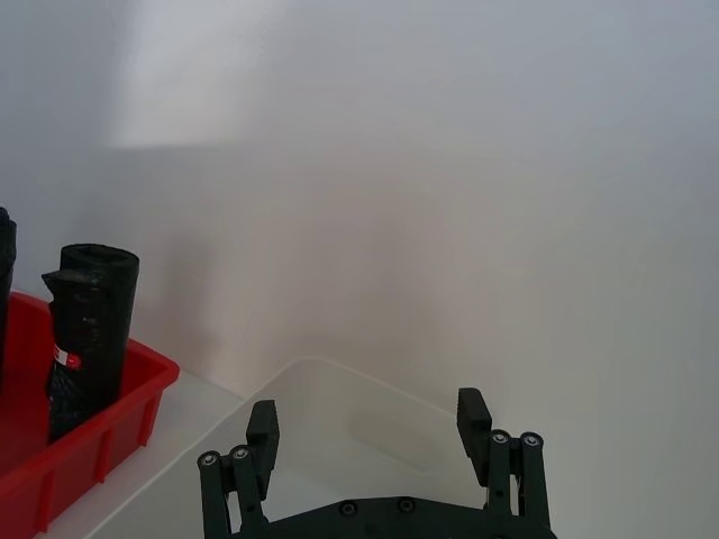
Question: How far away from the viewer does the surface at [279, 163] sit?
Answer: Estimated at 412 millimeters.

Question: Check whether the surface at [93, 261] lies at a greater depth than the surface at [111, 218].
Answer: no

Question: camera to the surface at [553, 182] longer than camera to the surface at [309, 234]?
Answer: no

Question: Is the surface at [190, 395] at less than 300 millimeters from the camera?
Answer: no

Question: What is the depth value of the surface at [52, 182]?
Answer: About 489 millimeters from the camera.

